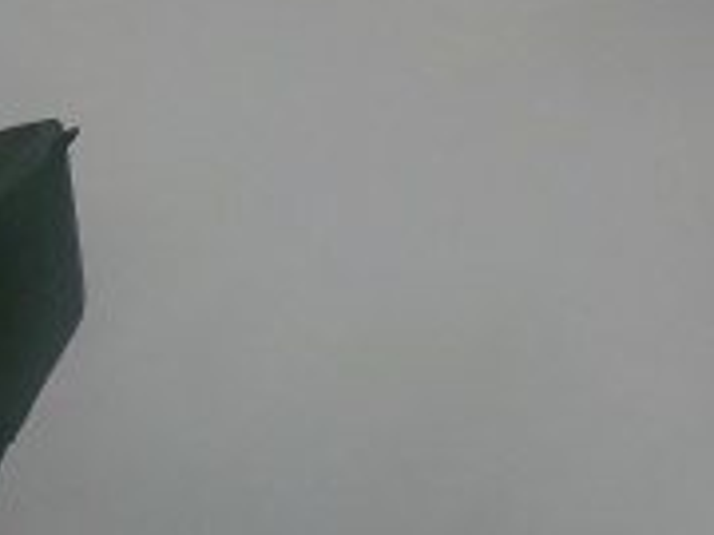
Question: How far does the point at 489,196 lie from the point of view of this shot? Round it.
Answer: 27 centimetres

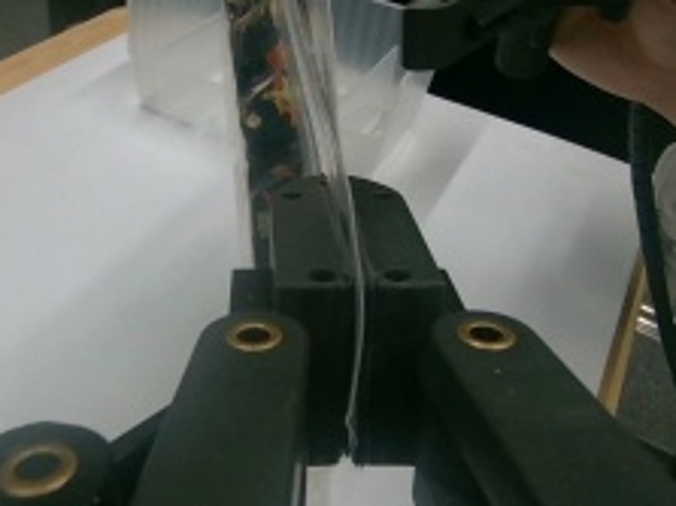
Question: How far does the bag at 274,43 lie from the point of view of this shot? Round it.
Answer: 14 centimetres

